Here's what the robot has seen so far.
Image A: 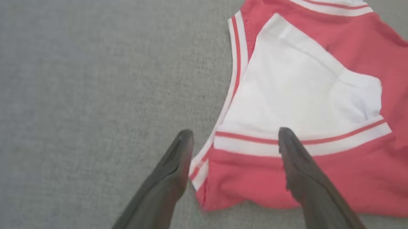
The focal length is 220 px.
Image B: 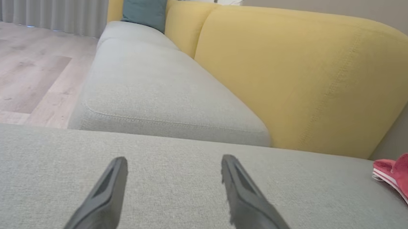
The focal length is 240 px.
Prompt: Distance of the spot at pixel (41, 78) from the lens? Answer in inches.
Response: 59.6 inches

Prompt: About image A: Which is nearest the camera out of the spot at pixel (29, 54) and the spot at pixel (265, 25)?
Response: The spot at pixel (29, 54)

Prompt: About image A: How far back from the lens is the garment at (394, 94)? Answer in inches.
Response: 8.0 inches

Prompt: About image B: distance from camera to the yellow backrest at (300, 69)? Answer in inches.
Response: 29.1 inches

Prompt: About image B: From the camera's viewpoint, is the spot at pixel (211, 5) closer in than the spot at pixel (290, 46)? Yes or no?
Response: No

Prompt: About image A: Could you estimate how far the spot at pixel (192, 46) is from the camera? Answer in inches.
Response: 7.4 inches

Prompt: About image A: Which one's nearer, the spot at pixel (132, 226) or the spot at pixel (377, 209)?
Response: The spot at pixel (132, 226)

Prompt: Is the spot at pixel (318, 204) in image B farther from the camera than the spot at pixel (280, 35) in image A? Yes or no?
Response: Yes

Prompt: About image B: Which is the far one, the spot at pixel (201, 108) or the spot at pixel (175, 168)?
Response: The spot at pixel (201, 108)

